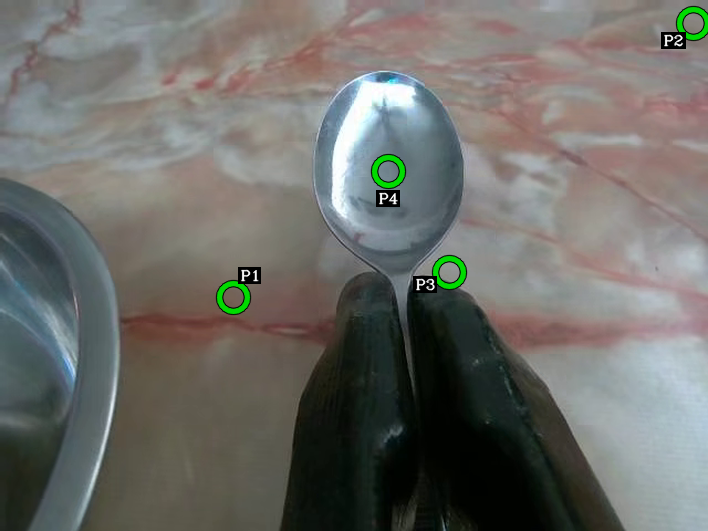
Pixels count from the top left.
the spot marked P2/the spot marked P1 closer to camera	spot marked P1
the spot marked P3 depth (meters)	0.140
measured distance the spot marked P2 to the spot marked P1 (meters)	0.276
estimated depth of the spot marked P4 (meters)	0.126
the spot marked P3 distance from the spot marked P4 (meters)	0.038
